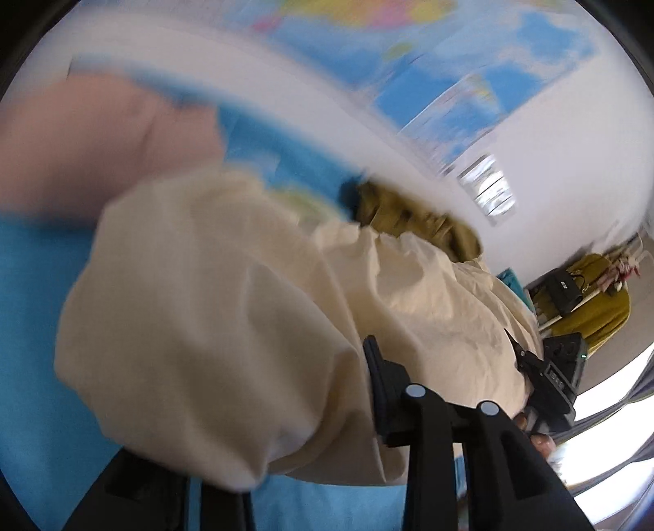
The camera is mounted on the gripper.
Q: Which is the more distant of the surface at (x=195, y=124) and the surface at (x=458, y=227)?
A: the surface at (x=458, y=227)
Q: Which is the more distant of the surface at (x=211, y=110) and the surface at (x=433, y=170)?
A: the surface at (x=433, y=170)
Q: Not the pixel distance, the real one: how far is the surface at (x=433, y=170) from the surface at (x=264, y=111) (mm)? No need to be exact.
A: 331mm
